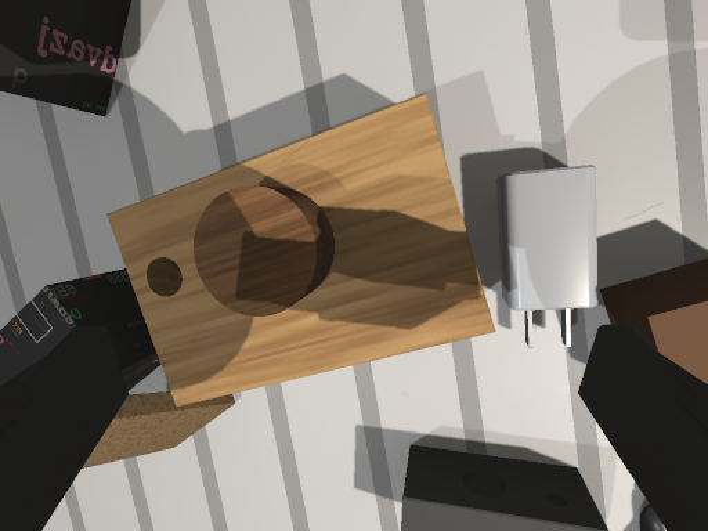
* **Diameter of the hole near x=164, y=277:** 14 mm
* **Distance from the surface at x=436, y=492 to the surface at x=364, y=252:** 96 mm
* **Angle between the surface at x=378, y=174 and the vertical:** 90°
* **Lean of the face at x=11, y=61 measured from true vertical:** 0°
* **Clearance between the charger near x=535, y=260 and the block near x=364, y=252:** 7 mm
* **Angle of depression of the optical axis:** 75°
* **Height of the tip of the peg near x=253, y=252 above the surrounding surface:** 19 mm
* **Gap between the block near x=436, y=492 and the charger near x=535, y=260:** 53 mm
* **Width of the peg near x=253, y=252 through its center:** 35 mm
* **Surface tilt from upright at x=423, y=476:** 0°
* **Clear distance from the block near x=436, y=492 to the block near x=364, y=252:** 57 mm
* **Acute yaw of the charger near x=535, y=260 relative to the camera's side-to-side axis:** 85°
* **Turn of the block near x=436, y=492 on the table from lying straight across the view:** 2°
